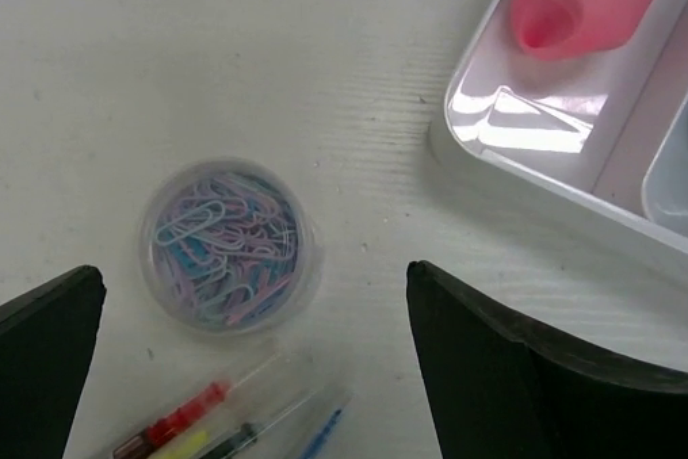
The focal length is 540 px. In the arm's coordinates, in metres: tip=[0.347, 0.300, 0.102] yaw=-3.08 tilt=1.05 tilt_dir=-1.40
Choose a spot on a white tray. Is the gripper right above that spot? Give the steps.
White tray: at (587, 137)
Spot straight below the gripper: (270, 277)
Error right in the picture ≈ 0.113 m
Error up in the picture ≈ 0.052 m
Picture right, in the arm's axes = (cos(yaw), sin(yaw)) = (cos(-3.08), sin(-3.08)) = (-0.998, -0.062)
Picture up, in the arm's axes = (-sin(yaw), cos(yaw)) = (0.062, -0.998)
Move = error right × picture right + error up × picture up = 0.113 × (-0.998, -0.062) + 0.052 × (0.062, -0.998) = (-0.110, -0.059) m
Target = tip + move = (0.347, 0.300) + (-0.110, -0.059) = (0.237, 0.241) m
Distance to move = √((-0.110)² + (-0.059)²) = 0.125 m
Lined up (within 0.02 m)? 0.125 ≥ 0.02, so no
